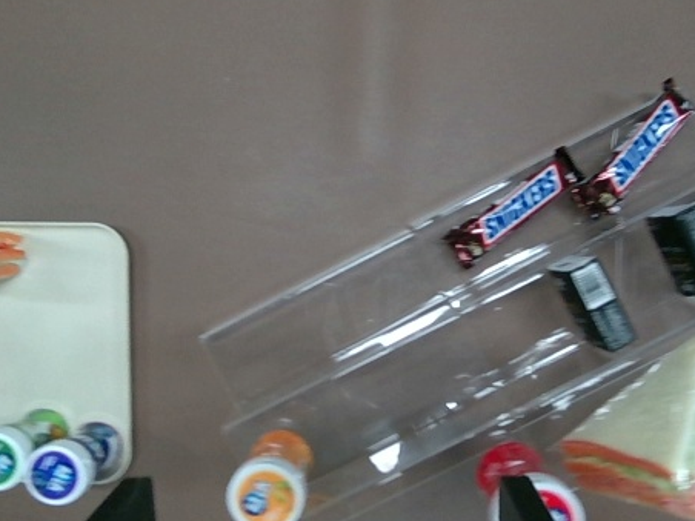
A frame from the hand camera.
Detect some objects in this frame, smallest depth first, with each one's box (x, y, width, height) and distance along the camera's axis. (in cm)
- small black box: [549, 257, 86, 93], 45.7 cm
- chocolate bar: [443, 148, 138, 119], 54.9 cm

